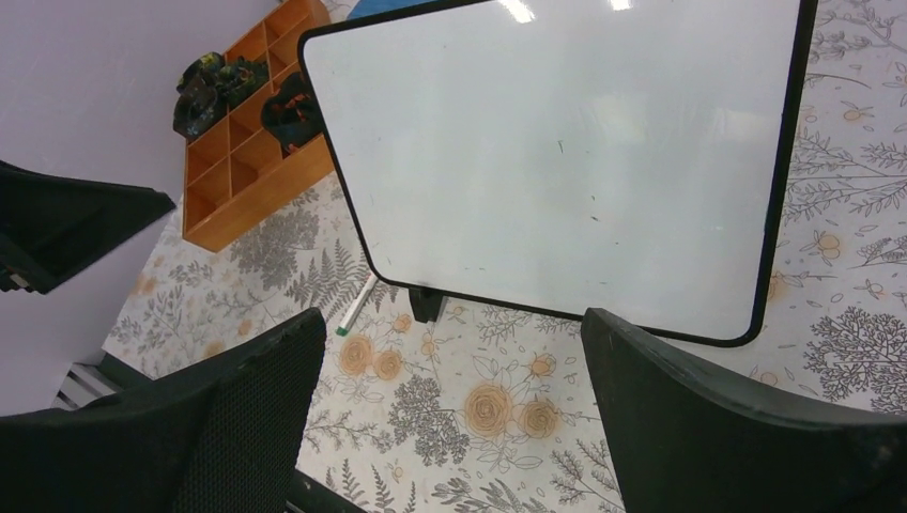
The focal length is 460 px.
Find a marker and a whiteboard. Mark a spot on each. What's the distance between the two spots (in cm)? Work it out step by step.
Marker: at (351, 315), depth ≈ 45.0 cm
Whiteboard: at (552, 133), depth ≈ 25.9 cm
Offset across the image ≈ 20.0 cm
Depth offset = 45.0 − 25.9 = 19.1 cm
Straight-line distance = √(offset across the image² + depth offset²) = √(20.0² + 19.1²) = 27.7 cm
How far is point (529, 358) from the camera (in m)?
0.358
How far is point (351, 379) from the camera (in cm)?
43.0
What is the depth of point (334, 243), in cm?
51.3
